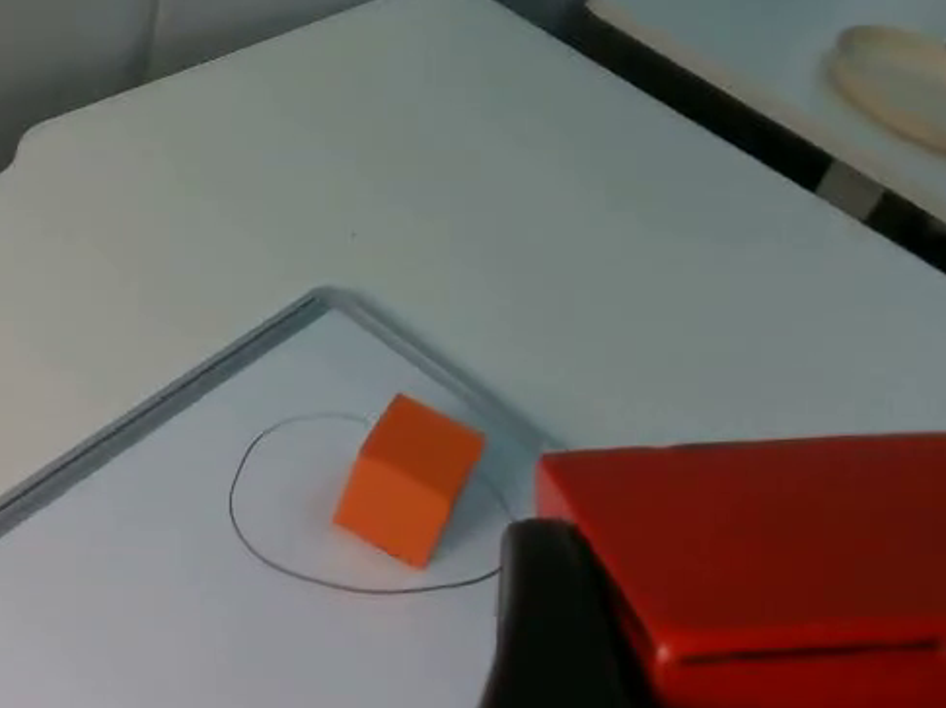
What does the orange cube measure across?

My estimate is 48 mm.

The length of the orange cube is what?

I make the orange cube about 70 mm.

